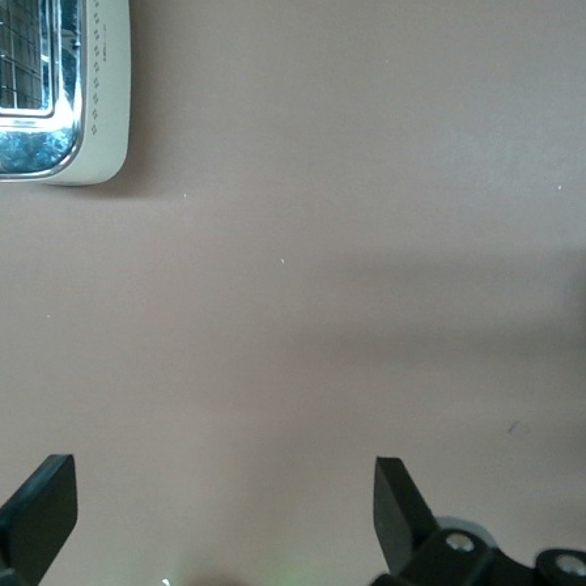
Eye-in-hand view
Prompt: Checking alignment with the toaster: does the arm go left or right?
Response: left

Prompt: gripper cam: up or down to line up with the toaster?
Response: up

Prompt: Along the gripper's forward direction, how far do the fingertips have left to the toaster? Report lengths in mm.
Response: roughly 281 mm

